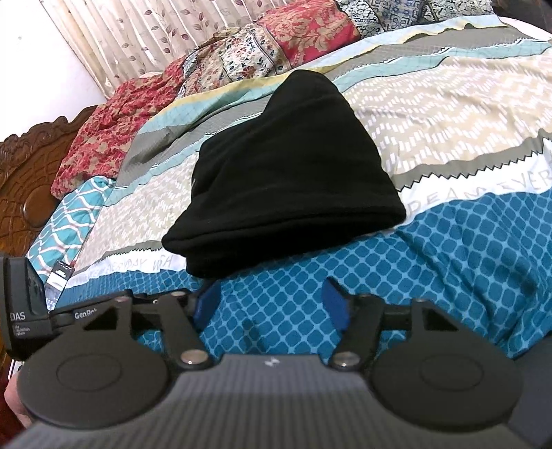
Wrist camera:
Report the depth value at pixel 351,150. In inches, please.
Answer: around 8.3 inches
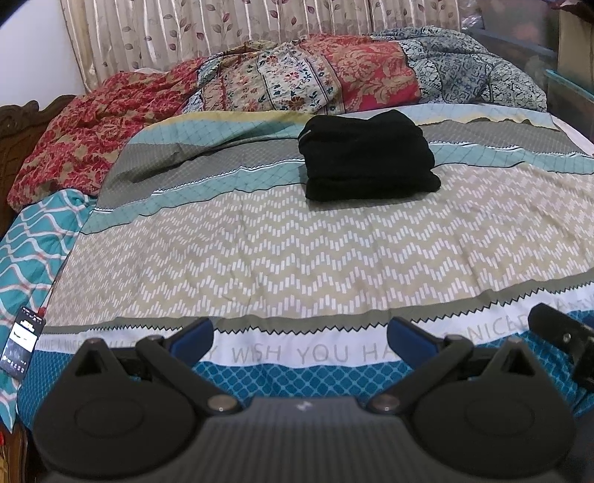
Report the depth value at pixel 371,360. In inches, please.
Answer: around 10.1 inches
